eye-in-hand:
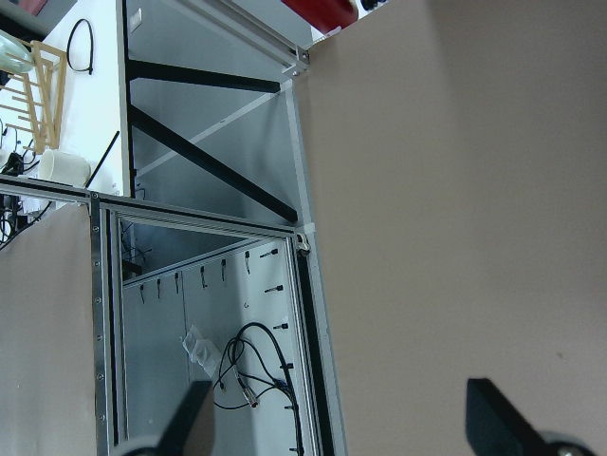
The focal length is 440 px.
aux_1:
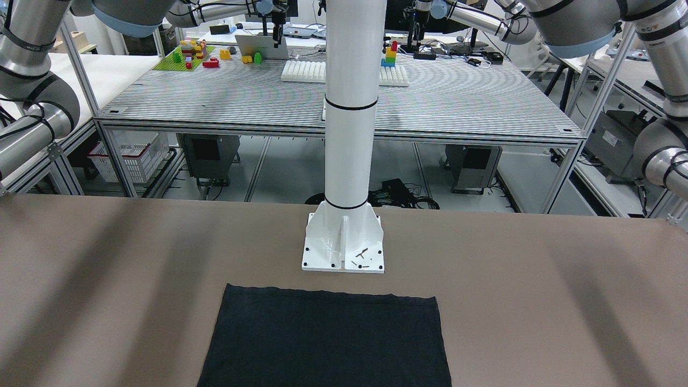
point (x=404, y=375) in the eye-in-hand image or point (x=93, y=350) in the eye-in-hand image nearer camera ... point (x=404, y=375) in the eye-in-hand image
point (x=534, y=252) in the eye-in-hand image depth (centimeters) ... 45.7
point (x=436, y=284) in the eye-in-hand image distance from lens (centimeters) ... 51.5
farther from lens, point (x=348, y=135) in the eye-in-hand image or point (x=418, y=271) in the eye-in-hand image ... point (x=348, y=135) in the eye-in-hand image
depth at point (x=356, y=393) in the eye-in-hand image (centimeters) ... 55.4
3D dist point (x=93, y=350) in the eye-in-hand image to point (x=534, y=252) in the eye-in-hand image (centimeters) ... 65.7
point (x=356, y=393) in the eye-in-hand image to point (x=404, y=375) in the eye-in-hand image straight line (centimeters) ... 7.1
